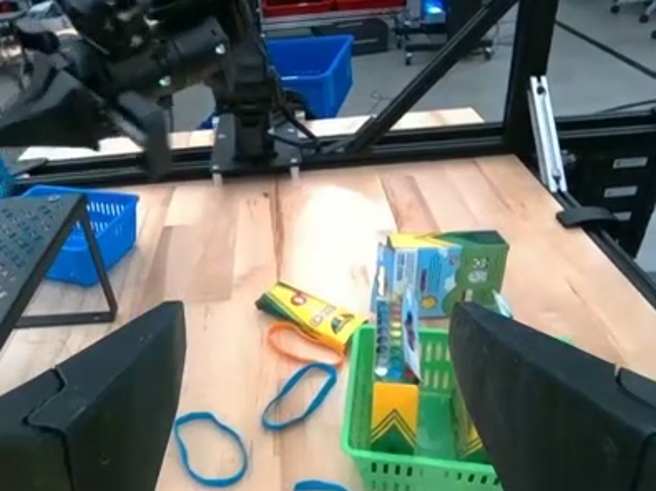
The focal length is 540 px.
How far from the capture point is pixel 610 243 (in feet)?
1.921

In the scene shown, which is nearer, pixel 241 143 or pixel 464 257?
pixel 464 257

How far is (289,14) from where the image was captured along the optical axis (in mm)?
4173

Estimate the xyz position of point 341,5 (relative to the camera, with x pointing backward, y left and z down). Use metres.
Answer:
(-4.160, -0.095, -1.863)

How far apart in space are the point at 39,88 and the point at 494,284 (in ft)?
1.299

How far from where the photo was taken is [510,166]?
73.7 cm

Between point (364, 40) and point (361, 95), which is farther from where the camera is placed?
point (364, 40)

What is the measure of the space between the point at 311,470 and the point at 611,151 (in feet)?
2.081

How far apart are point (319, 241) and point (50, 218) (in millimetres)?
295

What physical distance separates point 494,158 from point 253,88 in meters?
0.341

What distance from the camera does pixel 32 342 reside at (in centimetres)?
48.5

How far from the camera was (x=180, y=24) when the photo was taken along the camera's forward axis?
40.6 centimetres

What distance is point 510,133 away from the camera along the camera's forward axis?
2.472ft

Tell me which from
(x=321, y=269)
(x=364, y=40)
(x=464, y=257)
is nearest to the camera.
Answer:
(x=464, y=257)

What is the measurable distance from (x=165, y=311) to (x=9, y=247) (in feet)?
1.091

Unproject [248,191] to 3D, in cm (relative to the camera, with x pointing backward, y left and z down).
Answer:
(-71.1, 10.8, -7.2)

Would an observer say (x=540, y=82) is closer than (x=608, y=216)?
No

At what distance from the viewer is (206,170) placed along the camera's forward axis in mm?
743

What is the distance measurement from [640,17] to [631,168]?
13.720ft

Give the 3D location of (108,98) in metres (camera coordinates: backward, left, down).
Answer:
(-0.364, 0.155, -0.104)

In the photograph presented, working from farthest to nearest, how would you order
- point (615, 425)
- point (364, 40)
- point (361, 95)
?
point (364, 40)
point (361, 95)
point (615, 425)

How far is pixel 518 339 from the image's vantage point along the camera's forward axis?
8.9 centimetres

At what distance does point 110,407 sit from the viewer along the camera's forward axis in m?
0.068
